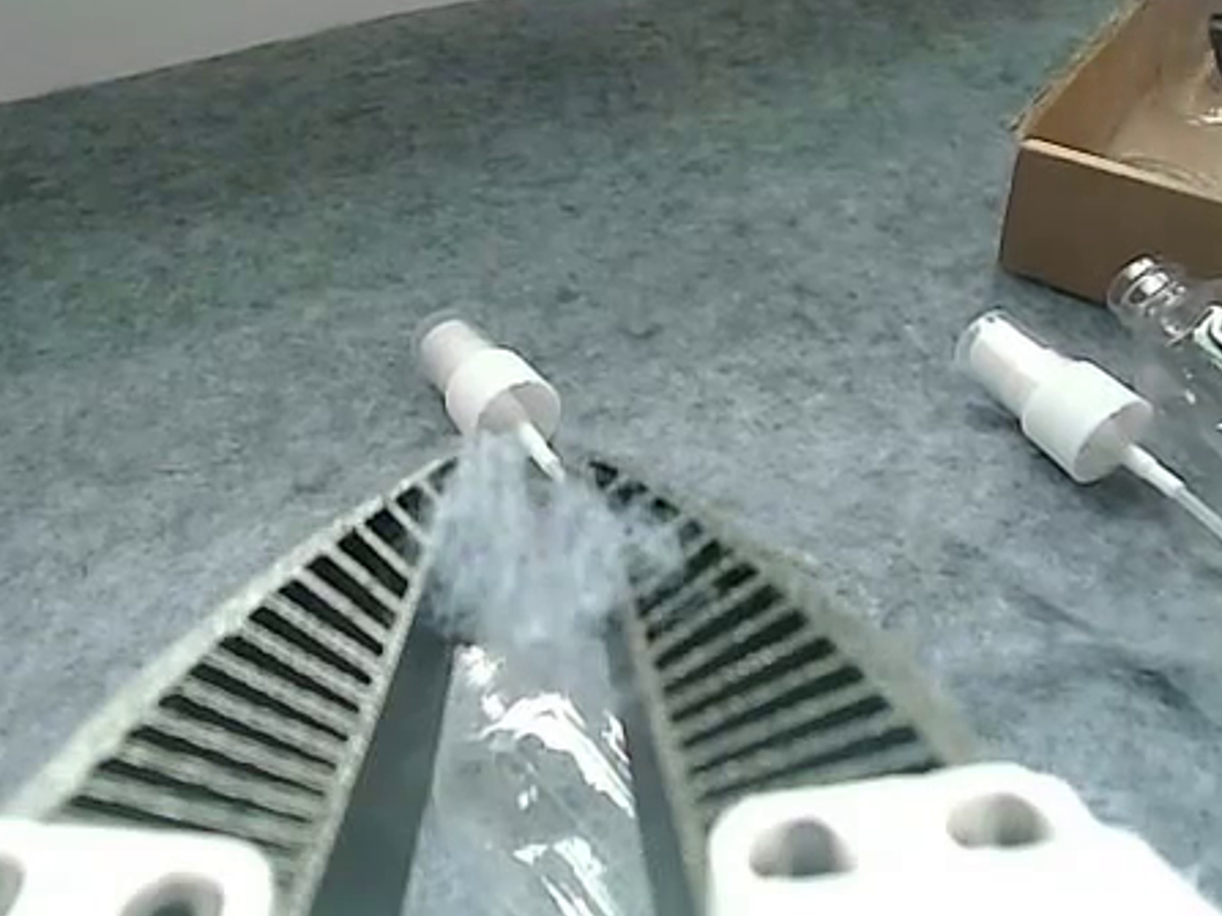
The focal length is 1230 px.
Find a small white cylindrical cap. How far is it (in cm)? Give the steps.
Location: (493, 392)
Edge pixels: (451, 417), (515, 353)
Size in pixels = sqrt((515 - 451)^2 + (417 - 353)^2) = 91 px
Actual size: about 2.1 cm
Distance from the camera = focal length * actual size / size in pixels = 1230 * 2.1 / 91 = 28.4 cm
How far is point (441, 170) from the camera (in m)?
0.392
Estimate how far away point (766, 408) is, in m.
0.299
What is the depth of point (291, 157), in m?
0.404
